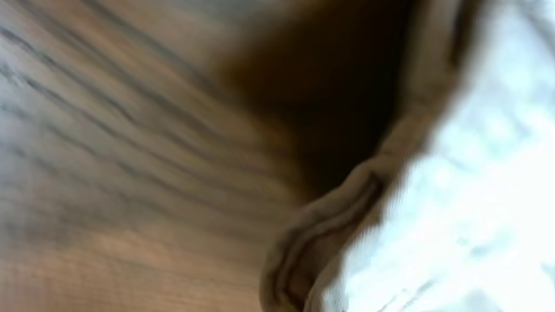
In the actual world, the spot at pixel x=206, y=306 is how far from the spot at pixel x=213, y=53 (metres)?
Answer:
Roughly 0.107 metres in a straight line.
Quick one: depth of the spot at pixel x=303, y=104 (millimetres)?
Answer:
I'd say 127 millimetres.
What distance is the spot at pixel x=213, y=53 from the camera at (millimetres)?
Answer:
Approximately 108 millimetres.
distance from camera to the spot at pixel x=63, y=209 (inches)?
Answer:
Somewhere near 4.7 inches.
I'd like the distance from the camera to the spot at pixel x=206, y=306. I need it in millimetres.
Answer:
About 171 millimetres.
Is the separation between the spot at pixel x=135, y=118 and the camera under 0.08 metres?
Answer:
no
